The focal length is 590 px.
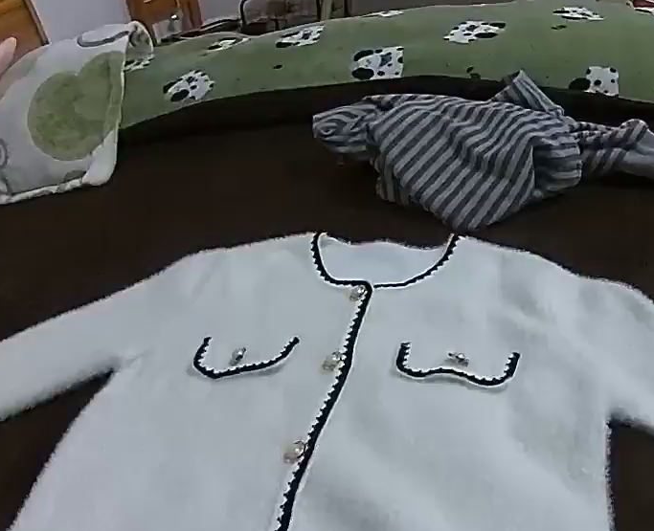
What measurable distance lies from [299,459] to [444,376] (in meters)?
0.148

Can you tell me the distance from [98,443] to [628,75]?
3.179 feet

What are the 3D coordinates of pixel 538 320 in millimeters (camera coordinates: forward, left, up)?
(534, -201, -50)

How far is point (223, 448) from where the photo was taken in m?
0.480

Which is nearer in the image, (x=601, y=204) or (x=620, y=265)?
(x=620, y=265)

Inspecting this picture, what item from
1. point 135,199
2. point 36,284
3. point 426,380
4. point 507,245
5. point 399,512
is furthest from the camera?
point 135,199

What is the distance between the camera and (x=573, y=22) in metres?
1.003

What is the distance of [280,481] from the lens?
1.417ft

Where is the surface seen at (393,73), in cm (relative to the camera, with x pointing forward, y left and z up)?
(101.2, -10.4, 34.6)

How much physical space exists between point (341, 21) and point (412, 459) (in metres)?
1.016

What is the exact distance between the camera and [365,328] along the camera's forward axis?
57.8 centimetres

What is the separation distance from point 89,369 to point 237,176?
0.462 metres

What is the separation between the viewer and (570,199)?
739mm

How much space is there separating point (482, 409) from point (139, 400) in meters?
0.332

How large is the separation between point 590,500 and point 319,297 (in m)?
0.363

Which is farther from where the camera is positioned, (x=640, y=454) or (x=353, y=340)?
(x=353, y=340)

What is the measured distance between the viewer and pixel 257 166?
0.990 m

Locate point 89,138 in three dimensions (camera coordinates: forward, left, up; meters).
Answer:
(1.138, 0.496, 0.278)

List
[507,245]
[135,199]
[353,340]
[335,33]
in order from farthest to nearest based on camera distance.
[335,33], [135,199], [507,245], [353,340]

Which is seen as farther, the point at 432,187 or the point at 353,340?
the point at 432,187

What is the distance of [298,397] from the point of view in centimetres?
51.2

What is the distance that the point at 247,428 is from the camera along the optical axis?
1.623ft

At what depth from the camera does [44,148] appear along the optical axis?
1.148 metres
